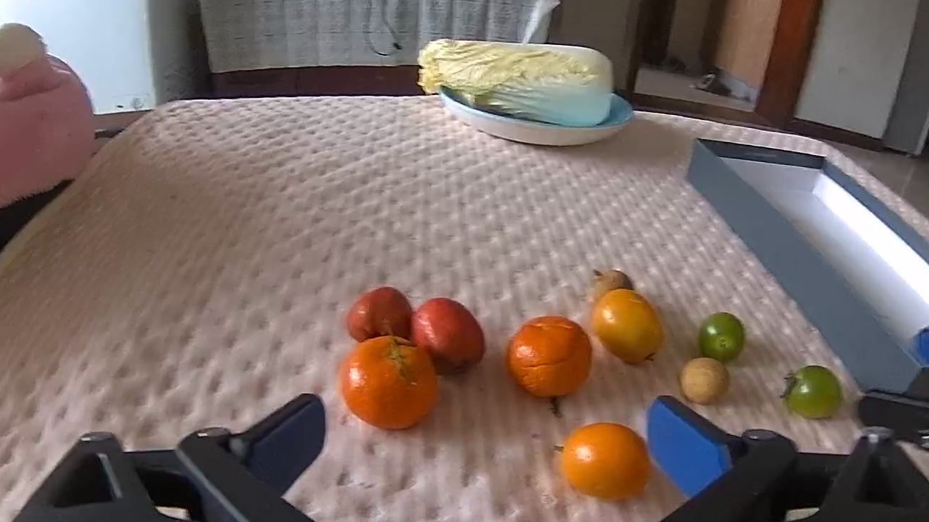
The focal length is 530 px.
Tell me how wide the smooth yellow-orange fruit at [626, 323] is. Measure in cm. 3.9 cm
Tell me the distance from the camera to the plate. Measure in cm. 47.1 cm
